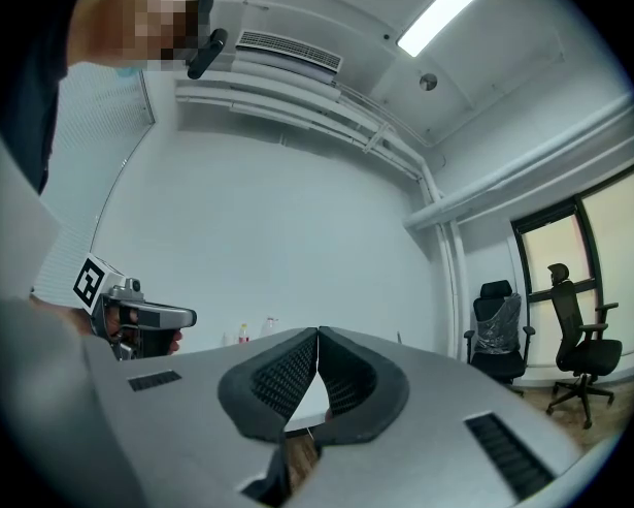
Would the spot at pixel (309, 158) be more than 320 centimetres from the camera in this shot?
no
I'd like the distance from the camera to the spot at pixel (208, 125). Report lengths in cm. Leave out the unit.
116.5
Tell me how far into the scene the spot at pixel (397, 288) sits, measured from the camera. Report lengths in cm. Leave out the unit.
156.9
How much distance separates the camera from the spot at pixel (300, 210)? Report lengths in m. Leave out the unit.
1.337
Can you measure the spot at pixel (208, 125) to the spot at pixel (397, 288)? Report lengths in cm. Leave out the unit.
270.5
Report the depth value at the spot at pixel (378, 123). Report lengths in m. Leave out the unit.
1.313
